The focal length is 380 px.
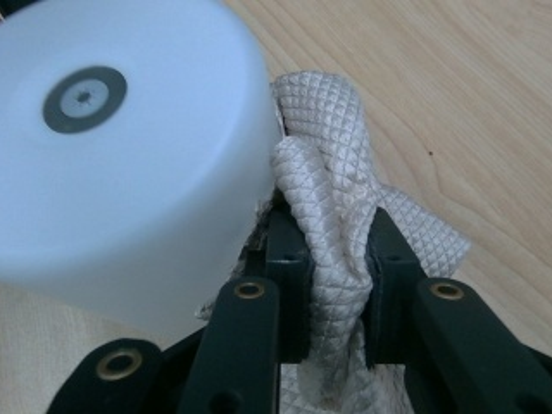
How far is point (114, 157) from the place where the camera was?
0.077 metres

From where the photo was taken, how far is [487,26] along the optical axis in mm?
236

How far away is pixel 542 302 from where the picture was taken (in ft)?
0.526

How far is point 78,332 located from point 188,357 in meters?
0.150

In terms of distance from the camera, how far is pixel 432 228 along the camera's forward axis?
0.110 m

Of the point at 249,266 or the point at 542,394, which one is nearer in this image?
the point at 542,394

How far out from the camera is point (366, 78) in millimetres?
231

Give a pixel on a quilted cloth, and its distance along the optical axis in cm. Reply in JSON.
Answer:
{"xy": [333, 173], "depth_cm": 9.4}

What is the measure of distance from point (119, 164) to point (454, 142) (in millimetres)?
183

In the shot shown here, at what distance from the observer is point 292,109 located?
0.105 meters

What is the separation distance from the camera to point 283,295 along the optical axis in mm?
77

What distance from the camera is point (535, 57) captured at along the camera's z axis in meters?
0.219

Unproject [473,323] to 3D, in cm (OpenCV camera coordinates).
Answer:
(3.2, 1.9, 5.8)

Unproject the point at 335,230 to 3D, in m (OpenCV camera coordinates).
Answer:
(0.014, 0.005, 0.086)

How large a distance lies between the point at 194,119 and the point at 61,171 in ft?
0.094

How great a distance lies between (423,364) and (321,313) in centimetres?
2.2

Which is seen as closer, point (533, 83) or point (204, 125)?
point (204, 125)
